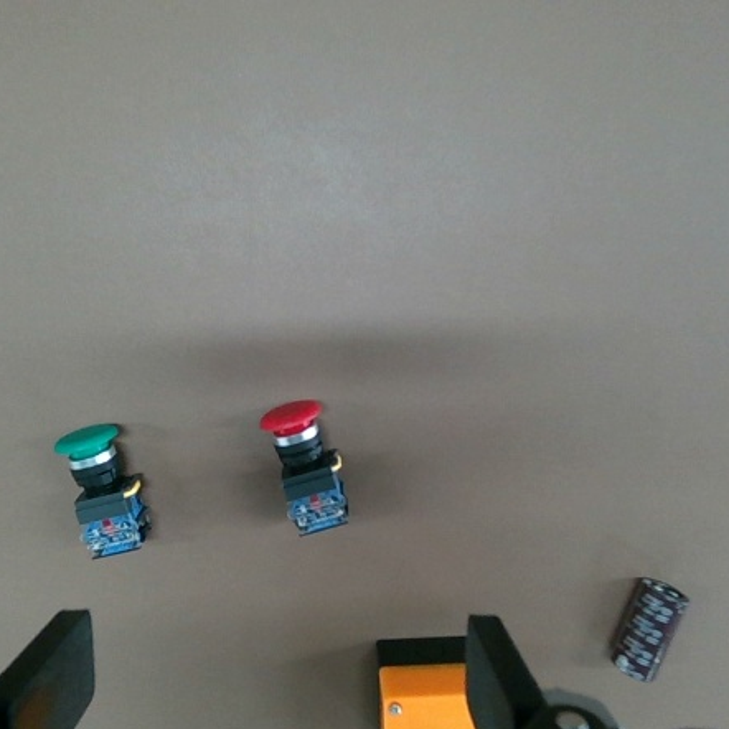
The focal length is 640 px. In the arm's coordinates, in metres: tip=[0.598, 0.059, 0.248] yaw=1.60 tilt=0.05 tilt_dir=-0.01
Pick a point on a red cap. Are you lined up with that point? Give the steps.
Red cap: at (292, 416)
Going straight down, the gripper lands at: (306, 435)
Offset right in the image ≈ -0.008 m
Offset up in the image ≈ 0.011 m
Image right, in the arm's axes = (cos(yaw), sin(yaw)) = (cos(1.60), sin(1.60)) = (-0.029, 1.000)
Image up, in the arm's axes = (-sin(yaw), cos(yaw)) = (-1.000, -0.029)
Move = offset right · image right + offset up · image up = -0.008 · (-0.029, 1.000) + 0.011 · (-1.000, -0.029) = (-0.011, -0.008) m
Target = tip + move = (0.598, 0.059) + (-0.011, -0.008) = (0.587, 0.051) m
Distance to move = √((-0.011)² + (-0.008)²) = 0.014 m
Lined up (within 0.02 m)? 0.014 < 0.02, so yes
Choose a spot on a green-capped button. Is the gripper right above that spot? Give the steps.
Green-capped button: at (89, 441)
Going straight down, the gripper lands at: (306, 435)
Offset right in the image ≈ -0.129 m
Offset up in the image ≈ -0.001 m
Image right, in the arm's axes = (cos(yaw), sin(yaw)) = (cos(1.60), sin(1.60)) = (-0.029, 1.000)
Image up, in the arm's axes = (-sin(yaw), cos(yaw)) = (-1.000, -0.029)
Move = offset right · image right + offset up · image up = -0.129 · (-0.029, 1.000) + (-0.001) · (-1.000, -0.029) = (0.005, -0.129) m
Target = tip + move = (0.598, 0.059) + (0.005, -0.129) = (0.603, -0.070) m
Distance to move = √(0.005² + (-0.129)²) = 0.129 m
Lined up (within 0.02 m)? 0.129 ≥ 0.02, so no
